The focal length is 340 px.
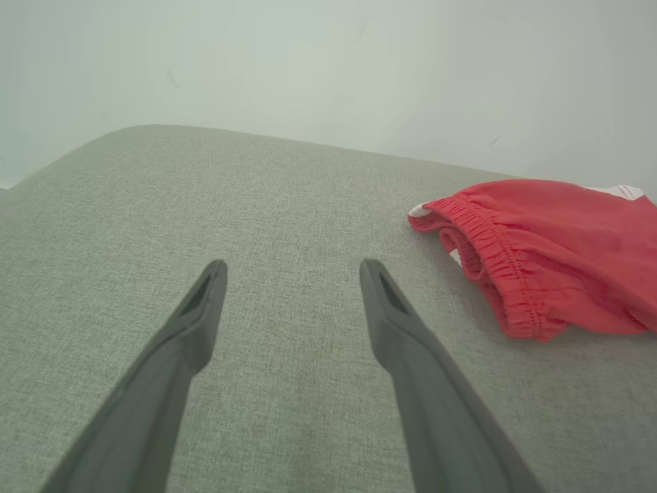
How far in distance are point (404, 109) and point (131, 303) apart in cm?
53.9

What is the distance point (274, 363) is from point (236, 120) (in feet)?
1.755

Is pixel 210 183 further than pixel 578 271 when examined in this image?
Yes

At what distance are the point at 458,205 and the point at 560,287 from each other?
77mm

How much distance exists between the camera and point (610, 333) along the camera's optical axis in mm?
208

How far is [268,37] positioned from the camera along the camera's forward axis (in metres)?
0.530

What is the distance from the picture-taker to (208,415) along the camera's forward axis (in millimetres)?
151

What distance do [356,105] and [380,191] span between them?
1.030 ft

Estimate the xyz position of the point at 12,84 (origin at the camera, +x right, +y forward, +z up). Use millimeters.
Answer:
(-606, 564, 317)

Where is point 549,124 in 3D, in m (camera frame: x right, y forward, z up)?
(0.366, 0.591, 0.203)

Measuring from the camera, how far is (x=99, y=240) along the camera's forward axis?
22.6 centimetres

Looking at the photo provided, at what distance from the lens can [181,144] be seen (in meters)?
0.376

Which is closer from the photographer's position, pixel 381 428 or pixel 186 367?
pixel 186 367

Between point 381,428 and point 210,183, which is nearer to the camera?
point 381,428

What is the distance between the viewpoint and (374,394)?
17.5 cm

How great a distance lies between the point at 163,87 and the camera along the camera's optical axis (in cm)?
57.1

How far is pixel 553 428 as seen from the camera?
6.96 inches
